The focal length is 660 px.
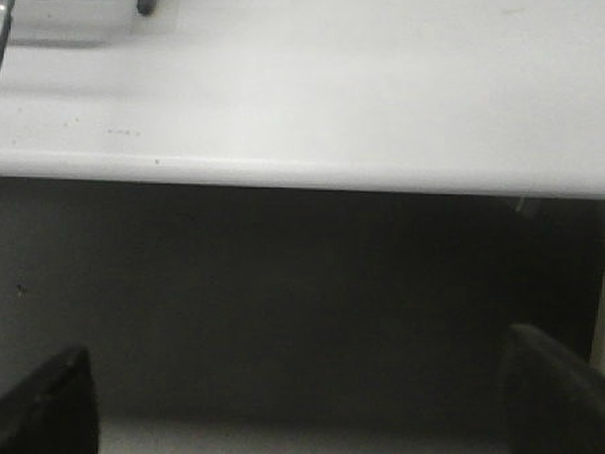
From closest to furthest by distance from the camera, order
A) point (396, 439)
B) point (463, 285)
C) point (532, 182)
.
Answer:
point (532, 182) < point (396, 439) < point (463, 285)

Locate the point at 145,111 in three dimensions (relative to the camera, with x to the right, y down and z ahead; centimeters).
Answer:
(-9.8, -7.2, 40.9)

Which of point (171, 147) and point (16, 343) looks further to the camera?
point (16, 343)

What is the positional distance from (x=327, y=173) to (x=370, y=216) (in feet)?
2.287

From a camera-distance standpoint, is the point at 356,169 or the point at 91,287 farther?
the point at 91,287

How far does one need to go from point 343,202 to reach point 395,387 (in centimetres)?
30.7

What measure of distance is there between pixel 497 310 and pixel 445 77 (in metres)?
0.760

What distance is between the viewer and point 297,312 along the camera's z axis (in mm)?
1114

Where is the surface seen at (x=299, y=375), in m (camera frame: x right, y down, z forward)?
(-0.006, 0.240, 1.077)

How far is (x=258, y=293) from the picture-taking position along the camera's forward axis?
1.127m

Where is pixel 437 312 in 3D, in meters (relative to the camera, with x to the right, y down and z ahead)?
(0.223, 0.142, 1.104)

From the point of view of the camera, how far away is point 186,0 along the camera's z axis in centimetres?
44.2

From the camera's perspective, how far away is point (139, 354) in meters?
1.098

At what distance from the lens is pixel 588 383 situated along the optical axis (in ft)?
0.302

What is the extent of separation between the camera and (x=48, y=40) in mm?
430

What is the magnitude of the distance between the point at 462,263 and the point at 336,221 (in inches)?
9.17

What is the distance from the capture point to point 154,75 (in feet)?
1.376

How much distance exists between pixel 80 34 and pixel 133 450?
0.774 metres

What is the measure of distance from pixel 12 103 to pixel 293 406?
75.9cm

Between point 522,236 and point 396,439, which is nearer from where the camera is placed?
point 396,439

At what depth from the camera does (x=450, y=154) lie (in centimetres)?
39.5

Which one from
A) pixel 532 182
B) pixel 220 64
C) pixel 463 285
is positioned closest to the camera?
pixel 532 182

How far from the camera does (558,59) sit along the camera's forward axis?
0.421 m
